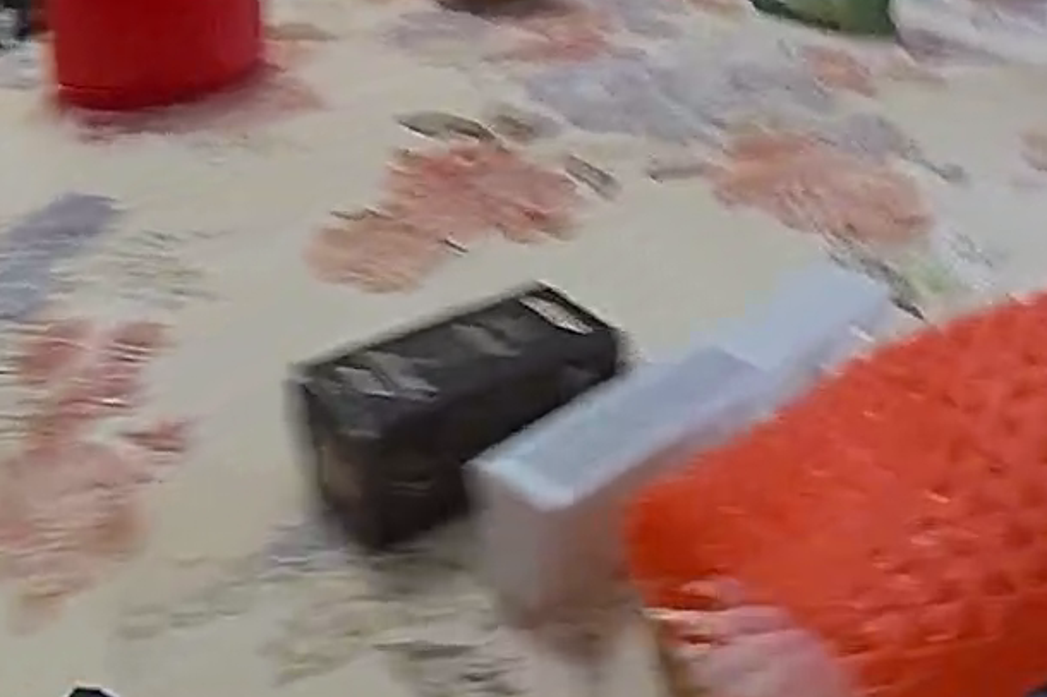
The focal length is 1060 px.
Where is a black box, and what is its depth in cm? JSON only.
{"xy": [460, 392], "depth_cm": 26.3}
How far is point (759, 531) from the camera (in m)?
0.179
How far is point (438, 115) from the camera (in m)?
0.542
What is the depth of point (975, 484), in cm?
16.8
